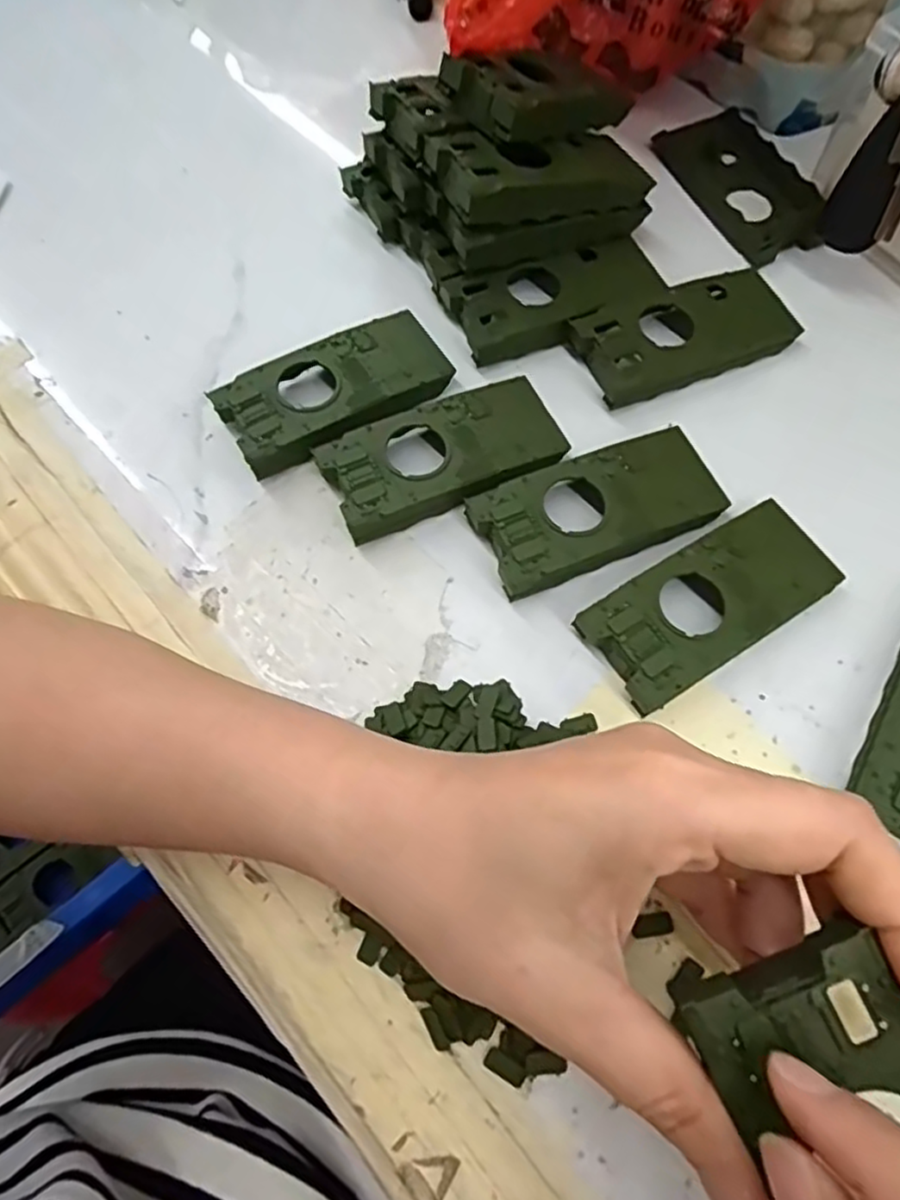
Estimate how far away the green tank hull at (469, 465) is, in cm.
30.8
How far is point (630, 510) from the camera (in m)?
0.286
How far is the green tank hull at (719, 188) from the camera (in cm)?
37.0
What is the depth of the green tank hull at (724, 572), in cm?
27.9
